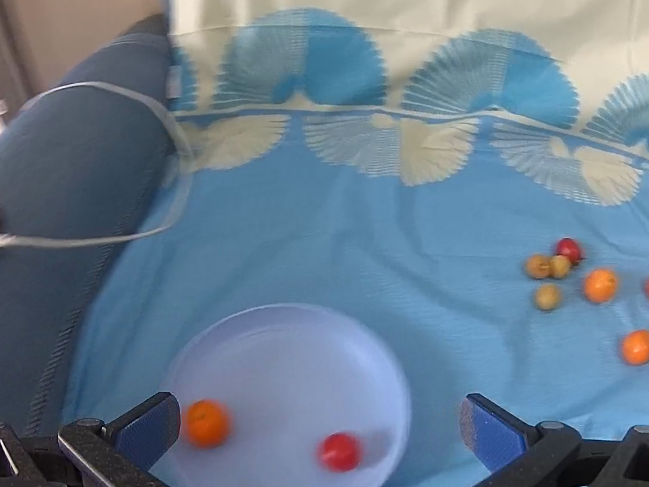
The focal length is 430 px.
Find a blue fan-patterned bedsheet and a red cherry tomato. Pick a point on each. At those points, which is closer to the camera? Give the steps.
Blue fan-patterned bedsheet: at (406, 218), depth ~ 47.2 cm
Red cherry tomato: at (339, 453), depth ~ 29.3 cm
Compare the depths: 29.3 < 47.2
Closer: red cherry tomato
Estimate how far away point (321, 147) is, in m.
0.562
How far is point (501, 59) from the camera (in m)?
0.511
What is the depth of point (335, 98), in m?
0.583
